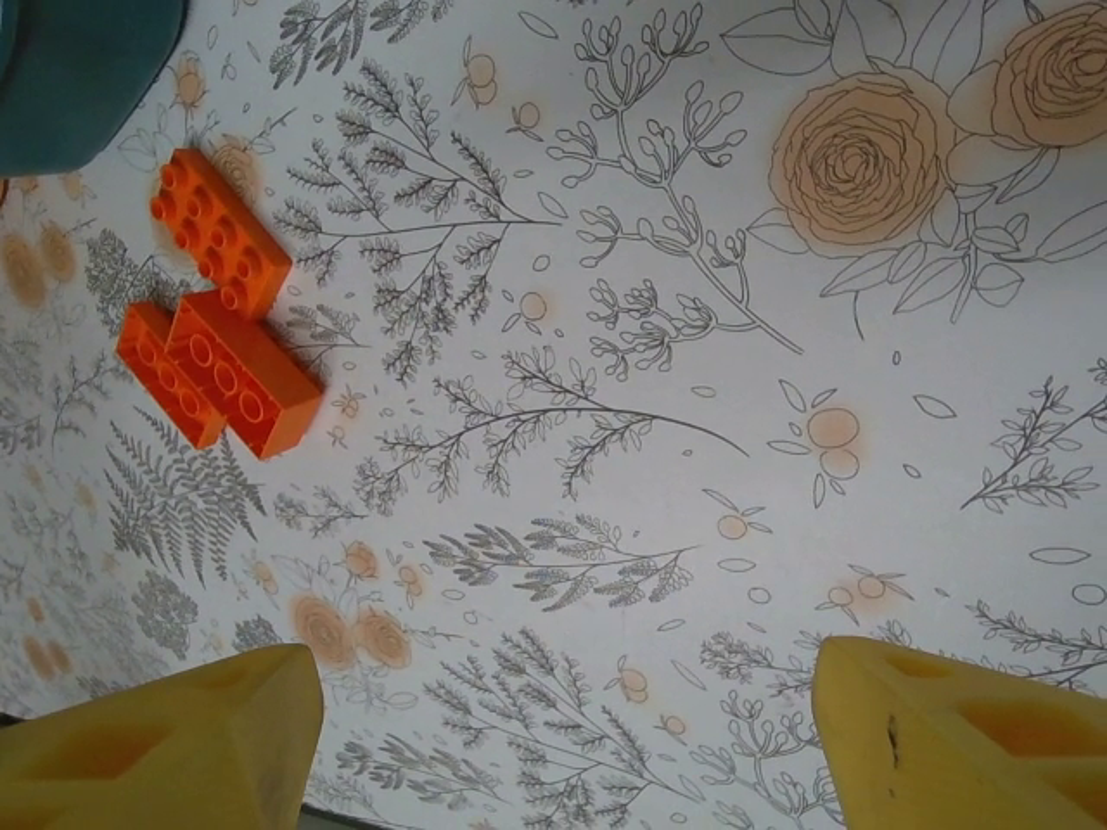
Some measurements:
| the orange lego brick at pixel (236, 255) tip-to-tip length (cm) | 6.4 |
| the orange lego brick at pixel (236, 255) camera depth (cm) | 25.5 |
